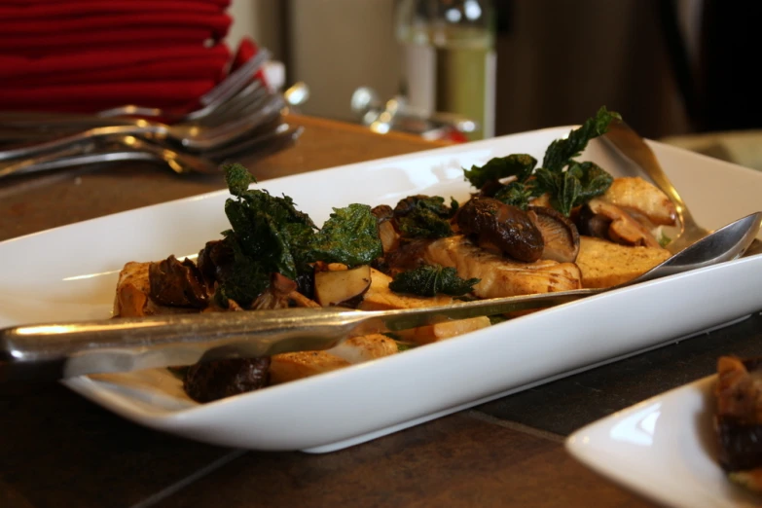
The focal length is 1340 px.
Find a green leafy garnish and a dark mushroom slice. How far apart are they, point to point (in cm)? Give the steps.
Green leafy garnish: at (284, 239), depth ≈ 54.7 cm
Dark mushroom slice: at (501, 228), depth ≈ 58.7 cm
Gap in the image plane ≈ 9.2 cm
Depth gap = 58.7 − 54.7 = 4.0 cm
Straight-line distance = √(gap in the image plane² + depth gap²) = √(9.2² + 4.0²) = 10.0 cm
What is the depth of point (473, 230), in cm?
59.6
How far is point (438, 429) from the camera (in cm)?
51.3
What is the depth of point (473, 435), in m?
0.510
